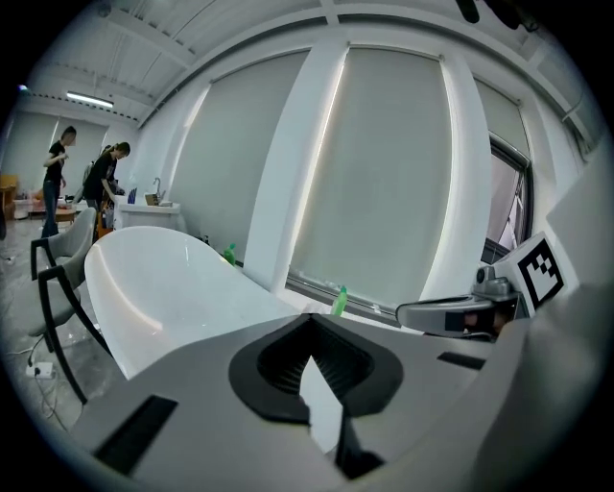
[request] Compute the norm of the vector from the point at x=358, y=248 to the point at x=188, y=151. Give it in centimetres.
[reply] That's roughly 189.6 centimeters.
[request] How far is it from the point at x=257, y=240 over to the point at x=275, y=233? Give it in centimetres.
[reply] It's about 11.5 centimeters.
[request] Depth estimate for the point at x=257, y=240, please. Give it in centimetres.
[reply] I'd estimate 71.8 centimeters.
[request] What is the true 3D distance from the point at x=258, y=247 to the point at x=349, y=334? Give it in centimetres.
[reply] ~70.3 centimeters
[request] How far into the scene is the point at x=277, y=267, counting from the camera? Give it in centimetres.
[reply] 73.2 centimeters from the camera.
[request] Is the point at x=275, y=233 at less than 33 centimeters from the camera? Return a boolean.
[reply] false
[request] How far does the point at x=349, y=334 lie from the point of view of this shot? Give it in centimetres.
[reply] Looks like 7.4 centimeters.
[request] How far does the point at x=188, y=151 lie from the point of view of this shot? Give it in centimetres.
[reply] Depth: 113.5 centimeters.
